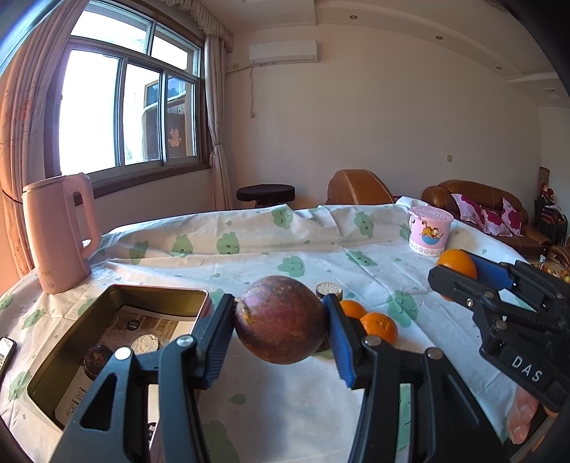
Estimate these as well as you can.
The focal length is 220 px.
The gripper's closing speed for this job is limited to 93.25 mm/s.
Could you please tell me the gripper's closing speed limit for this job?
The gripper's closing speed limit is 93.25 mm/s.
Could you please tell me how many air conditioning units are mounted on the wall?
There is one air conditioning unit on the wall.
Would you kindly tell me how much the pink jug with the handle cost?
I can't tell the price of the pink jug from this photo.
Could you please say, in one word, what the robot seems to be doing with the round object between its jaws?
Grasping
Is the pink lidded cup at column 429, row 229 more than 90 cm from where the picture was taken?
No
